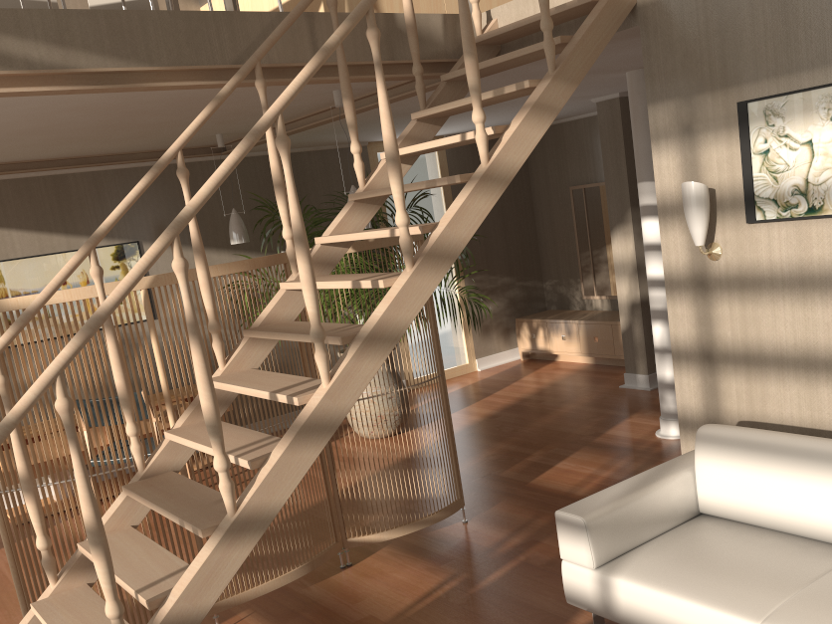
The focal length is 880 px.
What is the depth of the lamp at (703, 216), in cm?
377.1
